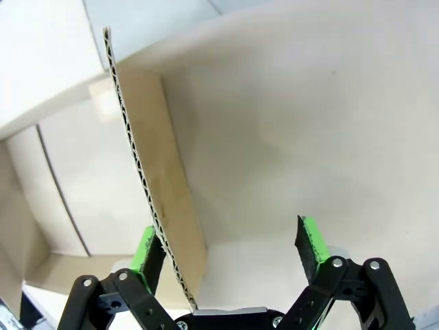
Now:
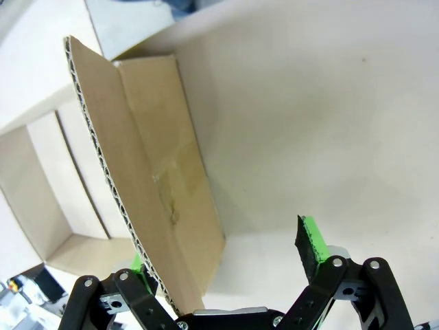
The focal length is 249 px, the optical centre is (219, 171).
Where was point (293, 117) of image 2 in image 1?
[269, 128]
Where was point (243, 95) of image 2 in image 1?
[222, 109]
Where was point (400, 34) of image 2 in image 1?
[365, 49]
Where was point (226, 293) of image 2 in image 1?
[208, 305]
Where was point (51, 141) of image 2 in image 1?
[31, 157]
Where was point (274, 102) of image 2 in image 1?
[252, 115]
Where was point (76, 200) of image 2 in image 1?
[55, 217]
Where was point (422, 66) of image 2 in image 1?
[385, 76]
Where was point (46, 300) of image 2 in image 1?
[21, 328]
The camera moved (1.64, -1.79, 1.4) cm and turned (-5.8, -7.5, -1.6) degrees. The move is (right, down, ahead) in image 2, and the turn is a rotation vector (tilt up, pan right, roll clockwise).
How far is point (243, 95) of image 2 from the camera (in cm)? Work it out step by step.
In image 1: (222, 109)
Lens distortion: small
With the camera's turn undone = (222, 109) rotated by (5.8, 7.5, 1.6) degrees = (258, 81)
Disparity in x = 258 - 243 = 15 px
Pixels from centre = 258 - 219 = 39 px
Depth = (focal length * move right - pixels from centre * move ahead) / disparity = (249 * 1.64 - 39 * 1.4) / 15 = (408.36 - 54.6) / 15 = 353.76 / 15 = 23.6 cm
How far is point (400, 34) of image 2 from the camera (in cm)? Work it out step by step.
In image 1: (365, 49)
Lens distortion: too large to triangulate
Depth: about 16.5 cm
